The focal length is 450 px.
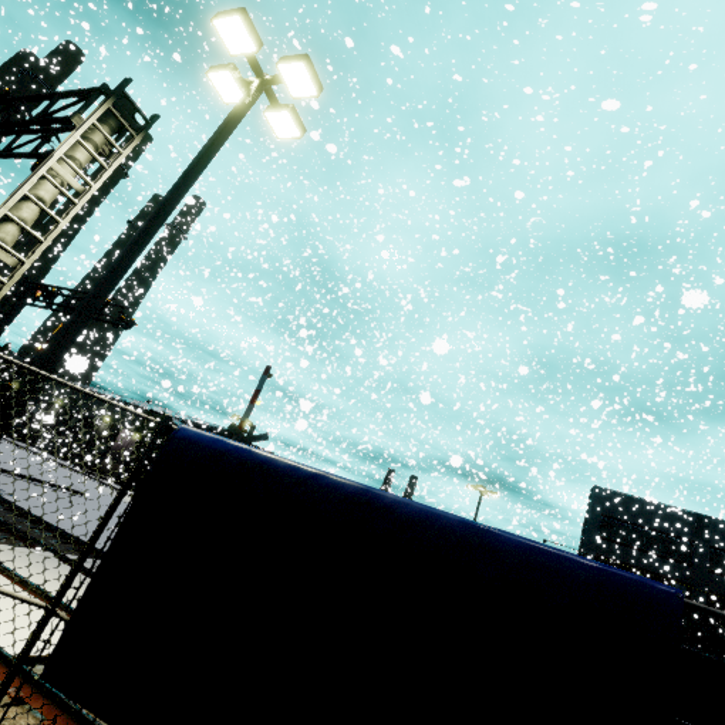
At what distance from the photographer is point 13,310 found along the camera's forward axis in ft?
82.6

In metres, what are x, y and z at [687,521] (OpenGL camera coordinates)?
(27.21, -13.20, -36.57)

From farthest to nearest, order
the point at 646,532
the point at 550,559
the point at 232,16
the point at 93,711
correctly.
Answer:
the point at 646,532 → the point at 232,16 → the point at 93,711 → the point at 550,559

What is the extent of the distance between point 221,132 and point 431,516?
7810mm

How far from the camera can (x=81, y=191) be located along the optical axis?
9.08m

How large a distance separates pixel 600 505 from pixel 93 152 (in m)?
43.4

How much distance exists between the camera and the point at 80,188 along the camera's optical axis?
908 centimetres

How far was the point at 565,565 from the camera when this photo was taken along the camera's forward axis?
8.84 ft

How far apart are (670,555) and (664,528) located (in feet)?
6.72

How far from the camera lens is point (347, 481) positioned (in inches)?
137

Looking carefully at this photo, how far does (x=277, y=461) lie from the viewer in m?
3.76

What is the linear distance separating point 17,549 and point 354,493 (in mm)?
11401

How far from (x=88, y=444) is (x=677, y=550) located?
5825 cm

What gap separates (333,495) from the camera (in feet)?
11.2

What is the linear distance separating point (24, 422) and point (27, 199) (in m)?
61.2

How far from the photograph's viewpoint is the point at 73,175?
9015mm

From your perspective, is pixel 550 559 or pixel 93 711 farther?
pixel 93 711

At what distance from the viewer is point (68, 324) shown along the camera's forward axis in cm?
675

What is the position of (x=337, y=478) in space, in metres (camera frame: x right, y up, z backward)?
(-0.17, -0.87, -3.53)

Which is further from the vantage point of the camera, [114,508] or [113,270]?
[113,270]

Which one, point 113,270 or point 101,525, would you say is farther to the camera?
point 113,270

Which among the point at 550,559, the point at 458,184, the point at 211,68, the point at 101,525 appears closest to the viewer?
the point at 550,559

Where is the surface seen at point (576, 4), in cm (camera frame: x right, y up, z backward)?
(314, 522, -616)
